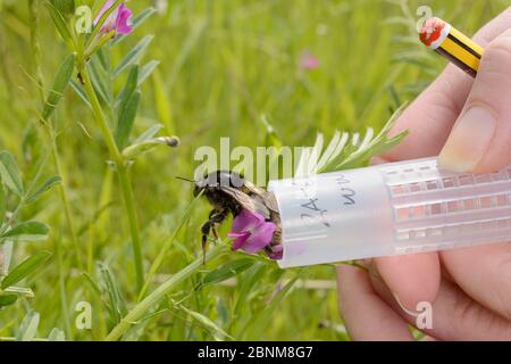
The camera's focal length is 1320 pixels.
<question>The yellow and black striped pencil near (452, 44) — how wide is it in reality? Answer in cm.</question>
<answer>I'd say 0.7 centimetres.</answer>
<question>So how far away from us is the yellow and black striped pencil near (452, 44) in this picture? Answer in cm.</question>
<answer>Estimated at 31.7 centimetres.</answer>
<question>how far away is the plant stem near (119, 170) from the bumblebee near (235, 203)
Answer in cm.</question>
<answer>Roughly 4.3 centimetres.</answer>
<question>What is the distance between the camera and the plant stem near (119, 170)? Answer in cm.</question>
<answer>Looks like 33.4 centimetres.</answer>
